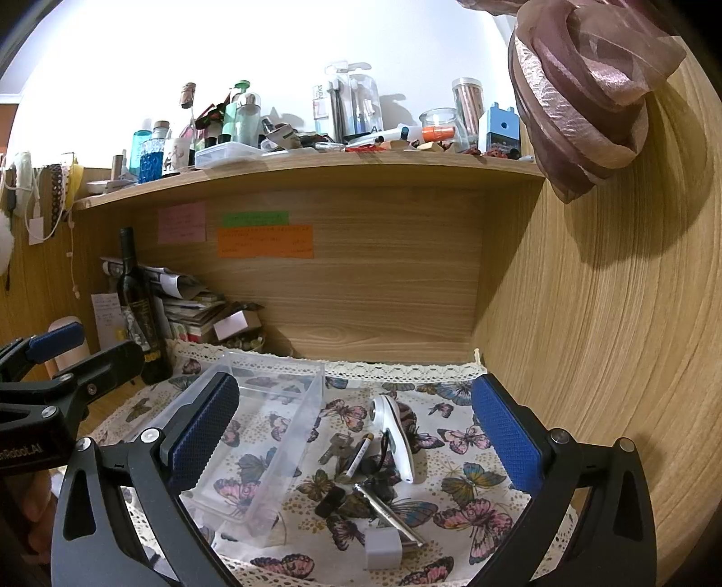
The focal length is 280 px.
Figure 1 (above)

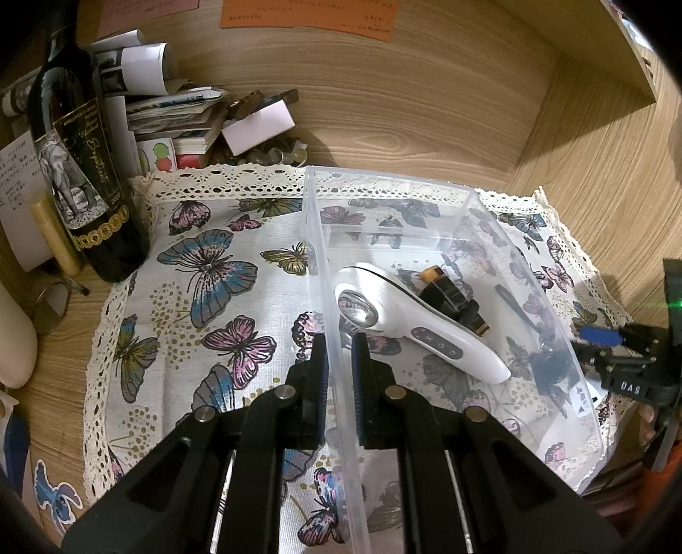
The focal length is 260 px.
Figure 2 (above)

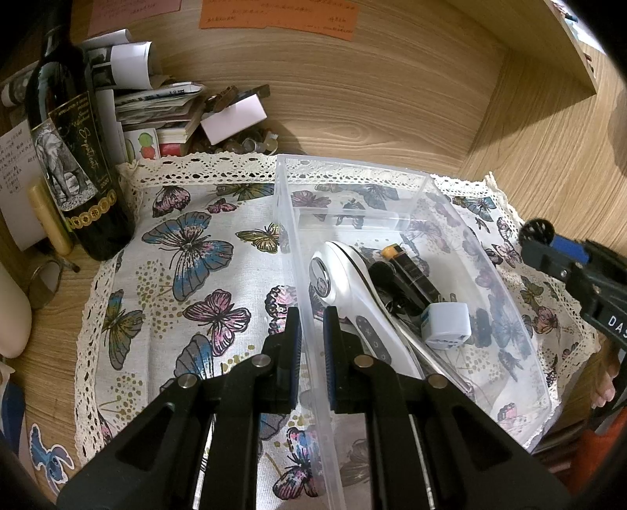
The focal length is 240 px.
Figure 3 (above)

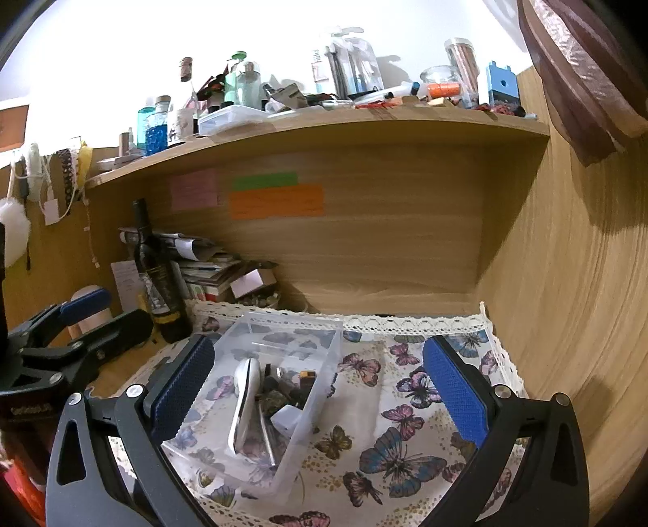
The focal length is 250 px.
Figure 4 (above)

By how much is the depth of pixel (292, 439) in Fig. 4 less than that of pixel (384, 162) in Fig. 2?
18.9 cm.
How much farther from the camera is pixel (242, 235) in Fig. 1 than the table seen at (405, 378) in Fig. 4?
18.9 cm.
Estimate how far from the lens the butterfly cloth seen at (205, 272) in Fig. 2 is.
About 19.4 cm.
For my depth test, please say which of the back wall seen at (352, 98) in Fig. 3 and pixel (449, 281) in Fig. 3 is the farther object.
The back wall seen at (352, 98) in Fig. 3.
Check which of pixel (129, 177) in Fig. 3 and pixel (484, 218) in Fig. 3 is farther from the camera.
Pixel (484, 218) in Fig. 3.
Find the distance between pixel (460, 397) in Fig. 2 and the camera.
About 16.5 cm.
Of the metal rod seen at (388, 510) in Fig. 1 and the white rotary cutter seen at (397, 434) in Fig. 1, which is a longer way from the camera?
The white rotary cutter.
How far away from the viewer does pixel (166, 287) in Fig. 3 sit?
About 17.2 cm.
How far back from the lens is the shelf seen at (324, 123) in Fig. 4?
About 22.2 cm.
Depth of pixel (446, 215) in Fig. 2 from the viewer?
About 24.8 cm.
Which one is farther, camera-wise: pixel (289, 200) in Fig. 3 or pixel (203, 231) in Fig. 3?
Pixel (203, 231) in Fig. 3.
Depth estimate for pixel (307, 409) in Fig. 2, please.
About 7.3 cm.
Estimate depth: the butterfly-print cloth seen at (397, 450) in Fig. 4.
About 21.7 cm.
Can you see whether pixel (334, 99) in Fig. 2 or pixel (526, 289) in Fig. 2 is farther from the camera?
Pixel (334, 99) in Fig. 2.
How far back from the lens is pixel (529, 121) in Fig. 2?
About 32.6 cm.
